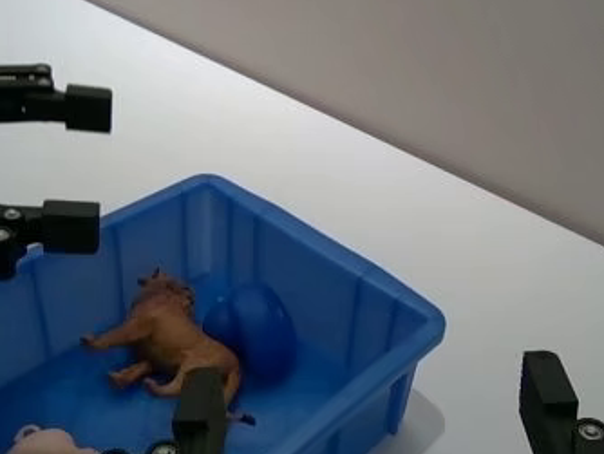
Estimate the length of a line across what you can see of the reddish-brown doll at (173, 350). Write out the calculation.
Actual size ≈ 4.9 cm
Edges: (123, 386), (203, 329)
Apparent size = √((203 − 123)² + (386 − 329)²) = 98 px
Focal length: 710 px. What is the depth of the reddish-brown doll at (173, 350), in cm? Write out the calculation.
Depth = focal length × actual size ÷ apparent size = 710 × 4.9 ÷ 98 = 35.5 cm
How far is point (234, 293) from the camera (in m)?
0.388
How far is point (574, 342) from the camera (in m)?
0.442
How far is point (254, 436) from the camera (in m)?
0.357
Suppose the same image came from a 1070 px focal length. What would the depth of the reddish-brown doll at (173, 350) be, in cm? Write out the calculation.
Depth = focal length × actual size ÷ apparent size = 1070 × 4.9 ÷ 98 = 53.5 cm
